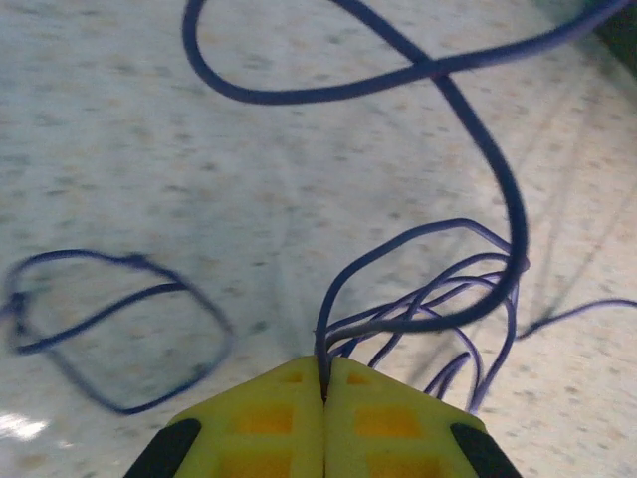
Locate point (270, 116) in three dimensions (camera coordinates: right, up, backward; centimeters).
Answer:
(-1.3, 3.3, -10.3)

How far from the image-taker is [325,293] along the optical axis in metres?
0.109

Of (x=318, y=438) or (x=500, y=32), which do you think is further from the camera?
(x=500, y=32)

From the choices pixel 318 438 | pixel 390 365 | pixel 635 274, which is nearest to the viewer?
pixel 318 438

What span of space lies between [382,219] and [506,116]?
0.176 ft

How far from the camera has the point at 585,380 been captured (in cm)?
13.4

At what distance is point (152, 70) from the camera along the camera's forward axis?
96mm

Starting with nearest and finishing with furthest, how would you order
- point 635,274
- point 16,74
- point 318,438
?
point 318,438, point 16,74, point 635,274

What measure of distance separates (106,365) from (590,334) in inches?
5.99

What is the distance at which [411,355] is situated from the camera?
4.58 inches

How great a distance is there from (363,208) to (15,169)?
0.284ft

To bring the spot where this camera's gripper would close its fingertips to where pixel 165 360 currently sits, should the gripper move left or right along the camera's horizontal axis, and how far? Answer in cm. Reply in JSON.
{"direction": "left", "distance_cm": 4.0}

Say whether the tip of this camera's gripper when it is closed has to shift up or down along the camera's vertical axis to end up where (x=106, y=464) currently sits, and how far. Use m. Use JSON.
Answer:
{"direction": "down", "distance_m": 0.022}

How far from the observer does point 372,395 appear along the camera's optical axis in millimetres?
72

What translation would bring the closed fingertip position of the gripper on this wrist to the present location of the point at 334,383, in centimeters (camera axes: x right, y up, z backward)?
(0.2, 0.5, 1.6)

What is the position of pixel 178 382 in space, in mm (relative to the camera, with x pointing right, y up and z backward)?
(-36, -37, -100)

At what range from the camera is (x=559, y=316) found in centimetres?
13.0

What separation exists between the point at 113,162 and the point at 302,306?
60 mm

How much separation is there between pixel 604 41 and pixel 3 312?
7.67 inches

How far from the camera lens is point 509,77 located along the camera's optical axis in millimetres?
122

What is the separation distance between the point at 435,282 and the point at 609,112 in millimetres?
88

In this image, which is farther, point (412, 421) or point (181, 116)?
point (181, 116)

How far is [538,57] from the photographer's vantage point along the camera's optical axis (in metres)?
0.125

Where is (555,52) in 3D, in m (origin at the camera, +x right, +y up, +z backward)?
(0.078, 0.061, -0.126)

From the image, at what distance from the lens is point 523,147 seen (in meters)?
0.124

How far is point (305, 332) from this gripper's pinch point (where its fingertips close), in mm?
18

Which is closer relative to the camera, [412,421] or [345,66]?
[412,421]
